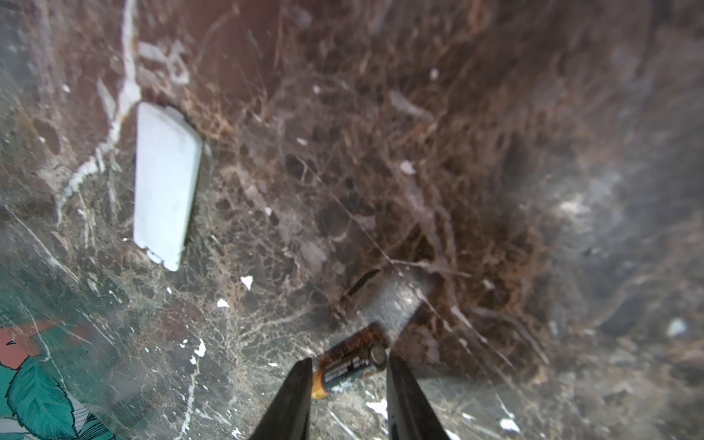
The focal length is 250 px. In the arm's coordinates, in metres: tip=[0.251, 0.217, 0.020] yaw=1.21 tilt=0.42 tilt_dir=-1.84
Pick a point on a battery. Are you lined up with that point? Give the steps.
Battery: pixel (345, 367)
Where the gripper would land: (346, 369)
Error right in the image ≈ 0.001 m
Error up in the image ≈ 0.006 m
Image right, in the arm's axes = (cos(yaw), sin(yaw)) = (cos(1.21), sin(1.21)) = (0.353, 0.936)
Image up, in the arm's axes = (-sin(yaw), cos(yaw)) = (-0.936, 0.353)
Move = error right × image right + error up × image up = 0.001 × (0.353, 0.936) + 0.006 × (-0.936, 0.353) = (-0.005, 0.003) m
New position = tip + move = (0.251, 0.217) + (-0.005, 0.003) = (0.246, 0.220) m
Length of the move = √((-0.005)² + 0.003²) = 0.006 m
Lined up (within 0.02 m)? 0.006 < 0.02, so yes
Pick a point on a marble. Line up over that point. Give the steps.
Marble: pixel (457, 152)
Where the gripper would land: (346, 369)
Error right in the image ≈ 0.024 m
Error up in the image ≈ 0.076 m
Image right, in the arm's axes = (cos(yaw), sin(yaw)) = (cos(1.21), sin(1.21)) = (0.353, 0.936)
Image up, in the arm's axes = (-sin(yaw), cos(yaw)) = (-0.936, 0.353)
Move = error right × image right + error up × image up = 0.024 × (0.353, 0.936) + 0.076 × (-0.936, 0.353) = (-0.063, 0.049) m
New position = tip + move = (0.251, 0.217) + (-0.063, 0.049) = (0.188, 0.266) m
Length of the move = √((-0.063)² + 0.049²) = 0.080 m
Lined up before the move (within 0.02 m)? 0.080 ≥ 0.02, so no
